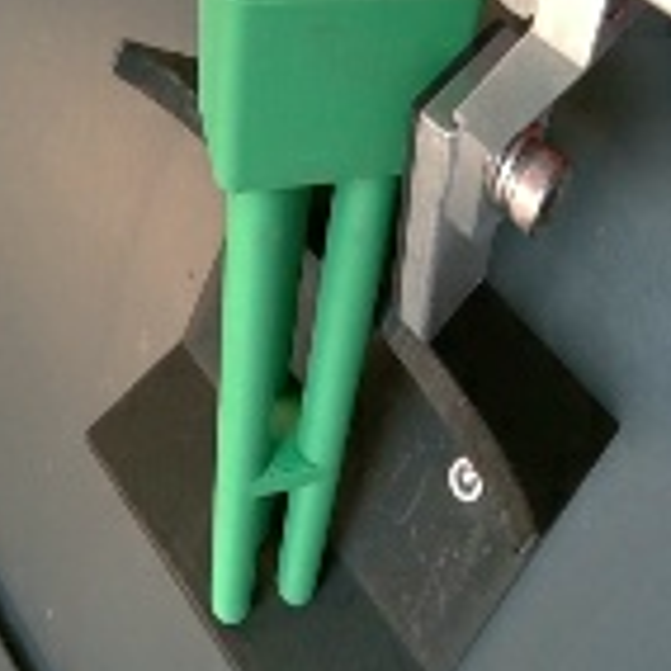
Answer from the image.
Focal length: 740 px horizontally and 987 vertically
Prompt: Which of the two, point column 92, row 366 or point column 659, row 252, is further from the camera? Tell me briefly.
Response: Point column 92, row 366, by depth.

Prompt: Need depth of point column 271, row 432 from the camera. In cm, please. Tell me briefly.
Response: Approximately 17.6 centimetres.

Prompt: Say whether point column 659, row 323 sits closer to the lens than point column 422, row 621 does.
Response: yes

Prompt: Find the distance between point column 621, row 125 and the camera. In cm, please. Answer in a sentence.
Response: That's 18.5 centimetres.

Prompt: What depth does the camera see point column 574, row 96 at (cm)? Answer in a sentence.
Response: I'd say 19.0 centimetres.

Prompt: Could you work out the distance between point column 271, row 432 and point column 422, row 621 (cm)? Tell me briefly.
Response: Just about 7.2 centimetres.

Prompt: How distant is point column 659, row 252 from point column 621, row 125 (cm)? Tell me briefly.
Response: 2.5 centimetres

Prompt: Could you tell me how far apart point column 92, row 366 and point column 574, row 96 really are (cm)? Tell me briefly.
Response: About 19.2 centimetres.

